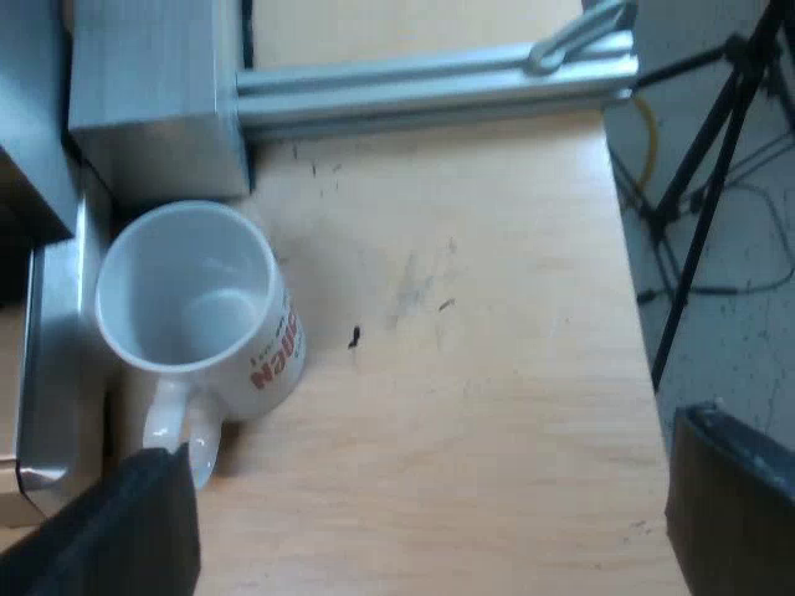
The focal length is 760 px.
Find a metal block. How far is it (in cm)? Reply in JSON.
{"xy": [155, 99], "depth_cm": 39.6}
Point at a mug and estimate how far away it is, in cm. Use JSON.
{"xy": [193, 303], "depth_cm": 41.9}
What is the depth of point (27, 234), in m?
0.389
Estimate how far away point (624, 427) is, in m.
0.408
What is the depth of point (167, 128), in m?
0.399
